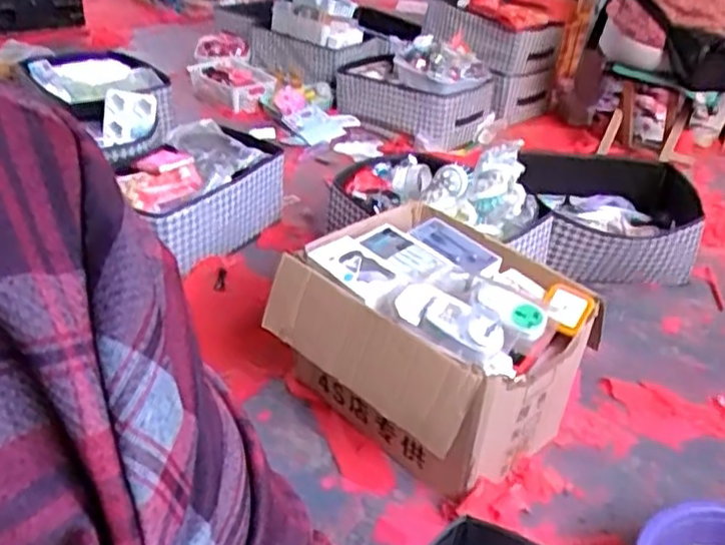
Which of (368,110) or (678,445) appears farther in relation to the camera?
(368,110)

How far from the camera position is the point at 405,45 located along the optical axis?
269.5 cm

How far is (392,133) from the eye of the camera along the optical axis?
95.95 inches

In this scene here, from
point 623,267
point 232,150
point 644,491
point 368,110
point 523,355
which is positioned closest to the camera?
point 523,355

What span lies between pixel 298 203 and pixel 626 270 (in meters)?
0.848

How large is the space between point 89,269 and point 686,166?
2.128 metres

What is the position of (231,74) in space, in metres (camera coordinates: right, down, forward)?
(-0.505, -0.765, 2.715)

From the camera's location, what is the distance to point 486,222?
1.472 metres

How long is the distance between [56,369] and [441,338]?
2.554 ft

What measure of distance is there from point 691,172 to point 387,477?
144.3 cm

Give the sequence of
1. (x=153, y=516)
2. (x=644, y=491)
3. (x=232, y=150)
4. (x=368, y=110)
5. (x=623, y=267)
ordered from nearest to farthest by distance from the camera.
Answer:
(x=153, y=516), (x=644, y=491), (x=623, y=267), (x=232, y=150), (x=368, y=110)

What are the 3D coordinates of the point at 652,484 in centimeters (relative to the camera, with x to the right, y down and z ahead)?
(46.3, 33.9, 112.3)

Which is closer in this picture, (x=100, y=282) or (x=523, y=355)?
(x=100, y=282)

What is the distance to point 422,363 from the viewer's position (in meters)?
0.932

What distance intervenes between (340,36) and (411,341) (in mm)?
2095

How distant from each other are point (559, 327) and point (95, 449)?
0.886 metres

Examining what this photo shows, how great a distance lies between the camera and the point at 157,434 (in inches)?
7.51

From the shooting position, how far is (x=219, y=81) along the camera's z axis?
2683mm

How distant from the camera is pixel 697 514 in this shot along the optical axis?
906mm

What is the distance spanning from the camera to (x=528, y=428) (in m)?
1.050

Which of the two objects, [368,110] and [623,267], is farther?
[368,110]

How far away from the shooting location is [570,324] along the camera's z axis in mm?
1014

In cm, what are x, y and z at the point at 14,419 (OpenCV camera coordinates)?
(-8.9, 3.8, 18.0)
